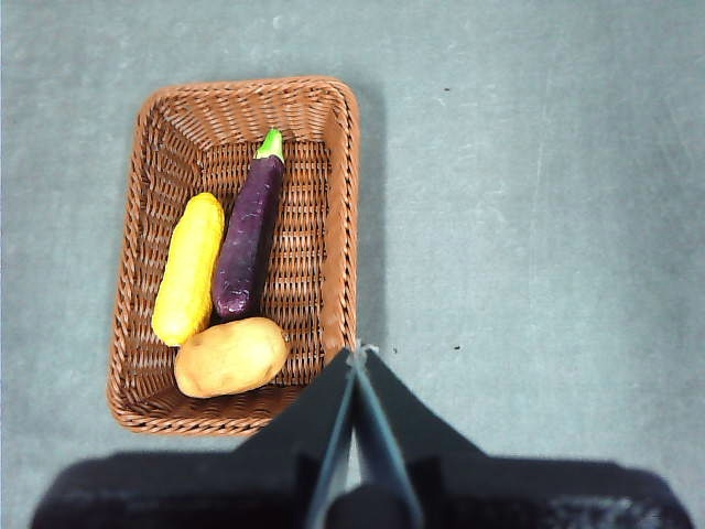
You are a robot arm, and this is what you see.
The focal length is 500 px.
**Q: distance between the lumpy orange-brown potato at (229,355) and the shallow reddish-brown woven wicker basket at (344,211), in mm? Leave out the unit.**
143

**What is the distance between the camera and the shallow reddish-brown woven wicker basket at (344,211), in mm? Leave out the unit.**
403

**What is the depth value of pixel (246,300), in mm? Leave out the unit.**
401

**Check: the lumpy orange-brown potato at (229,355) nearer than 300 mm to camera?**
no

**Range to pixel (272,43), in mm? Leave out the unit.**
513

